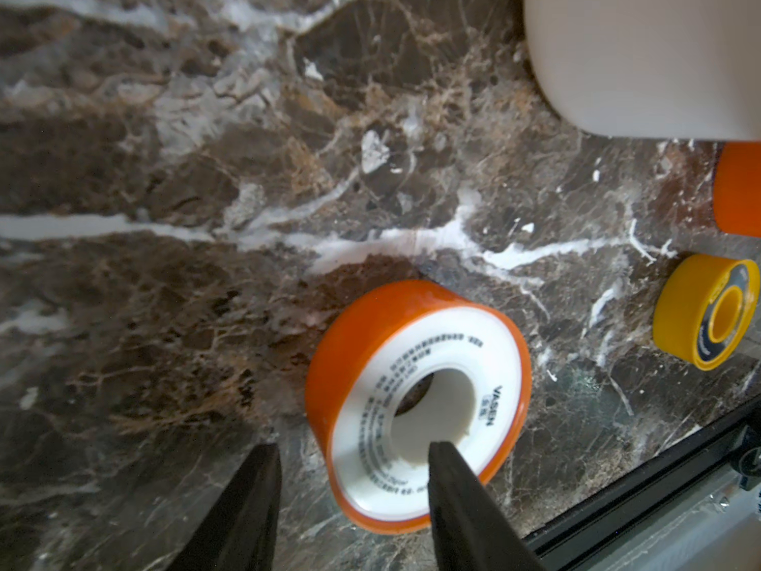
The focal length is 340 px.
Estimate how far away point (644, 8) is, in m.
0.070
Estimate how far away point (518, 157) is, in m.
0.122
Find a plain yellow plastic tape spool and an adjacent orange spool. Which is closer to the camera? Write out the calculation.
Plain yellow plastic tape spool: pixel (707, 302), depth: about 16.5 cm
Adjacent orange spool: pixel (408, 334), depth: about 9.3 cm
Depths: 9.3 < 16.5
Closer: adjacent orange spool
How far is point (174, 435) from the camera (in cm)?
9.8
